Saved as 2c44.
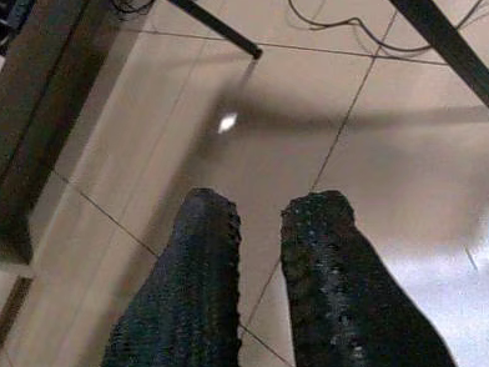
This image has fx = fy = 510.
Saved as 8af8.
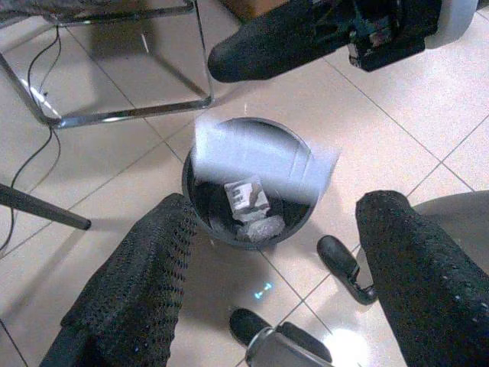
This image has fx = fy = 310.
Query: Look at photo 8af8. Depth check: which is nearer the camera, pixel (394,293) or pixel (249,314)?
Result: pixel (394,293)
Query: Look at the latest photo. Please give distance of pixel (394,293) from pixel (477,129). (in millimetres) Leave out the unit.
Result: 1033
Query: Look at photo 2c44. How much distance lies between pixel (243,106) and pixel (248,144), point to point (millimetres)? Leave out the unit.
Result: 100
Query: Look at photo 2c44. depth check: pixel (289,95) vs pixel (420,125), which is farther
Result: pixel (289,95)
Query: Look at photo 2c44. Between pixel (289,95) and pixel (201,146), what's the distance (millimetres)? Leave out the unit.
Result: 263
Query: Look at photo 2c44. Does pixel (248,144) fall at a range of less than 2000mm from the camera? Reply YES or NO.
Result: YES
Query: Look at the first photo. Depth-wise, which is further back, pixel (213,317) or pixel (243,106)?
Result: pixel (243,106)
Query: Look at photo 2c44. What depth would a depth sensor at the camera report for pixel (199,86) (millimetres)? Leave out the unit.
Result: 1238
